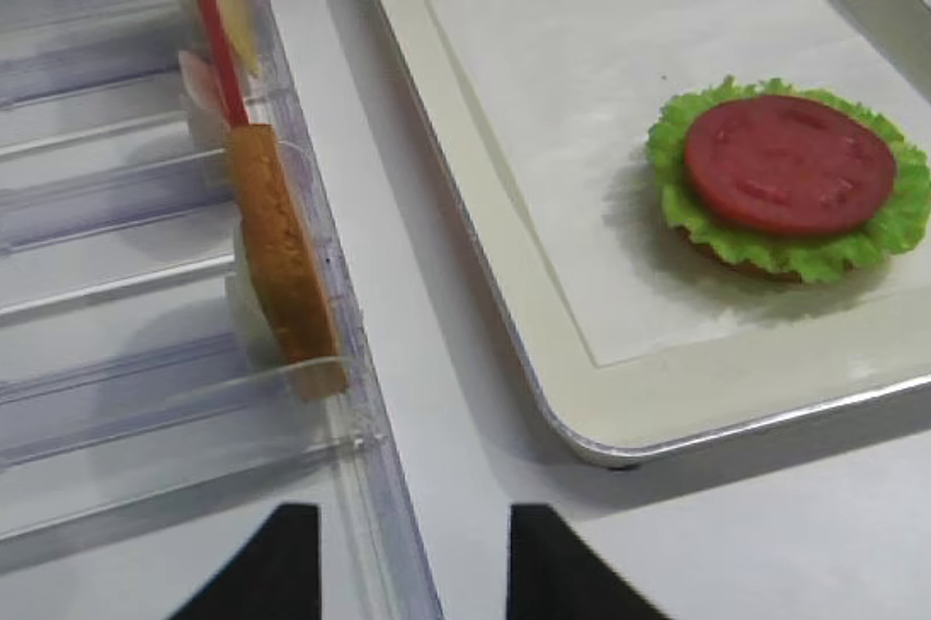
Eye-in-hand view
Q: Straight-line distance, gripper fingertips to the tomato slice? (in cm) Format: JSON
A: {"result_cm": 29.0}
